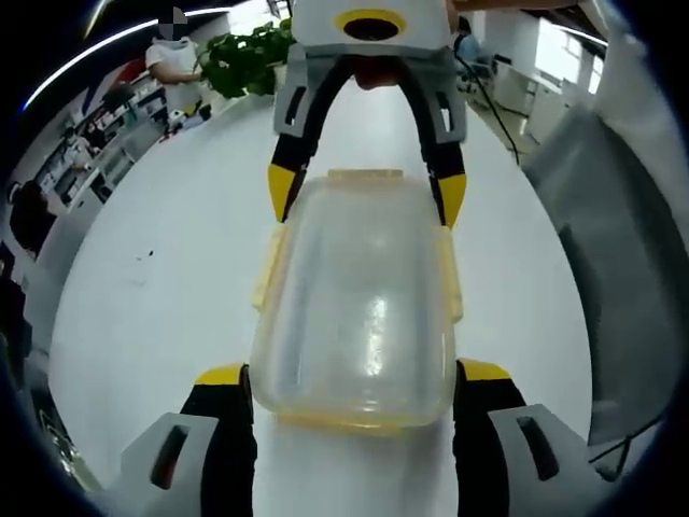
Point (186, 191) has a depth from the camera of 32.7 cm.
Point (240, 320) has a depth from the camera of 19.4 cm.
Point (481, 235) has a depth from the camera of 22.3 cm.
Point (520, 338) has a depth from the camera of 15.9 cm.
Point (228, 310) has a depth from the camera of 19.9 cm.
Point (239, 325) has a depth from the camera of 19.1 cm.
